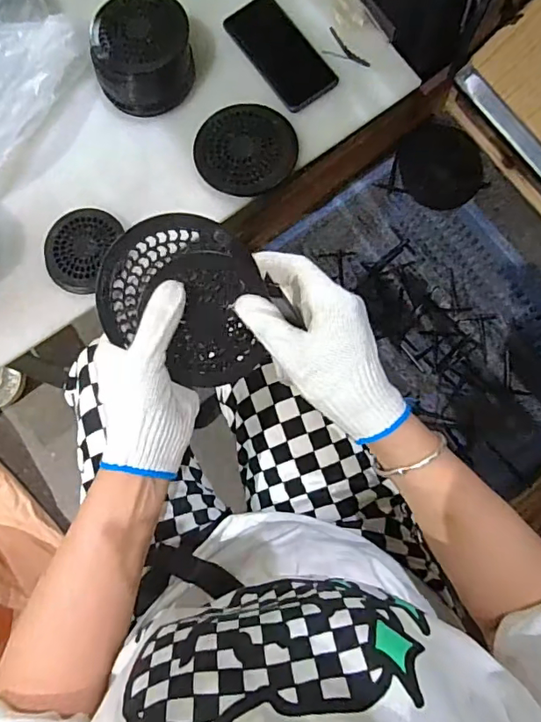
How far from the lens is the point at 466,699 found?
0.25 meters

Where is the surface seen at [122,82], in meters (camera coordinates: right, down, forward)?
(-0.189, -0.356, 0.625)

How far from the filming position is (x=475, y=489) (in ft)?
1.21

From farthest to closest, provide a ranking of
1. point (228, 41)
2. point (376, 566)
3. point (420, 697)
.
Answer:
point (228, 41) → point (376, 566) → point (420, 697)

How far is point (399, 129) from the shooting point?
0.75 meters

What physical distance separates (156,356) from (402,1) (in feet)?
1.89

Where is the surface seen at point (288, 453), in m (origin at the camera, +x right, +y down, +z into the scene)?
(0.018, 0.096, 0.526)

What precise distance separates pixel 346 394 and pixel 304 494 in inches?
8.26

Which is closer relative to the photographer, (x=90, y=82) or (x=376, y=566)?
(x=376, y=566)

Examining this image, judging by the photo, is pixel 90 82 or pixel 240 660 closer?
pixel 240 660

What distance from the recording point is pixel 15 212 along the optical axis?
24.37 inches

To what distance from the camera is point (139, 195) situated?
0.63 meters

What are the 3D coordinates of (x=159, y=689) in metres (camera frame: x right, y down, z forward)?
(-0.058, 0.170, 0.261)

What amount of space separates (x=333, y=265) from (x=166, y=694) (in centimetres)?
61.6

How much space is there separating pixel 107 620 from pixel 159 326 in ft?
0.70

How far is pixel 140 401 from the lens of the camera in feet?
1.12

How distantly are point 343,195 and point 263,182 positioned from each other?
0.681ft

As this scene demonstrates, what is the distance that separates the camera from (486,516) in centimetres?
37.0

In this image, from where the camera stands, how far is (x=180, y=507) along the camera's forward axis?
0.53m

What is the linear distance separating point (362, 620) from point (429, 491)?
4.61 inches

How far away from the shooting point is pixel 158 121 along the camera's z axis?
2.103 feet

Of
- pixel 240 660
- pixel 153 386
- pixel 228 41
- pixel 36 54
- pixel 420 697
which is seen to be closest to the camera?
pixel 420 697

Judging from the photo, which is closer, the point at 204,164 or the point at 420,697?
the point at 420,697
